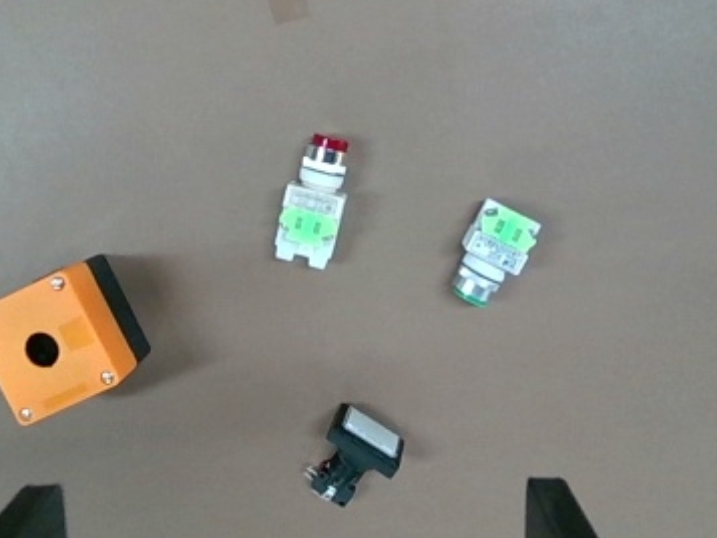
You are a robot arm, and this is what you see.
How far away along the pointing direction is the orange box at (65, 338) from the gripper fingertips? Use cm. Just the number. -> 29.9
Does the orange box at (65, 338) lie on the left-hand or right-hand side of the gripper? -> left
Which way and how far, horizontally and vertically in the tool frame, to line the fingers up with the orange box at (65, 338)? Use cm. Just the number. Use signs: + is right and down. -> [-16.1, 4.4]
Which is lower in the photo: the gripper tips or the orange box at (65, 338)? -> the gripper tips
